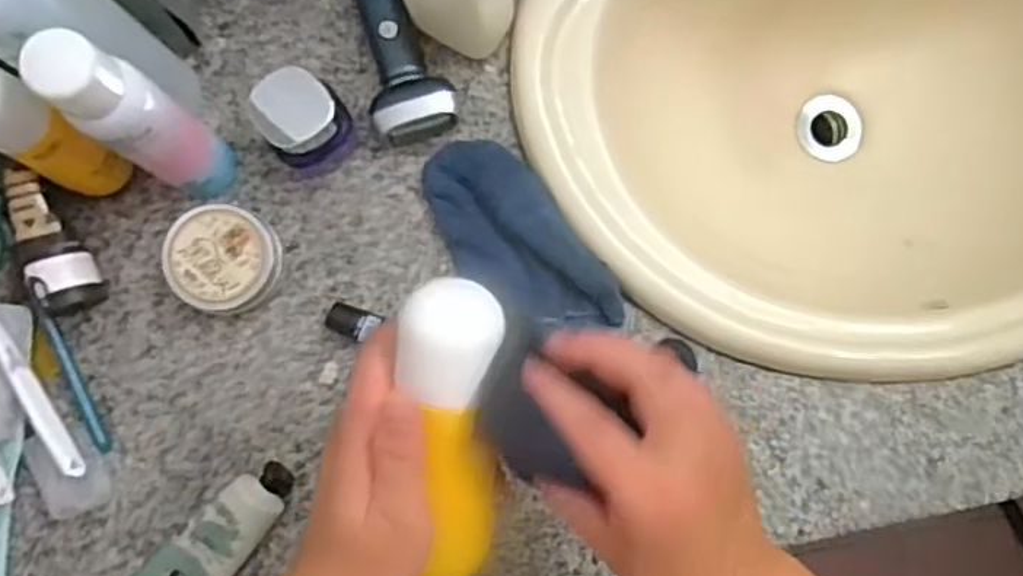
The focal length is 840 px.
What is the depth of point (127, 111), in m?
0.47
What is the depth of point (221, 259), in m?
0.53
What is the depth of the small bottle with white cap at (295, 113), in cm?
54.9
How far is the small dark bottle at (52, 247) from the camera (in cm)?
53.0
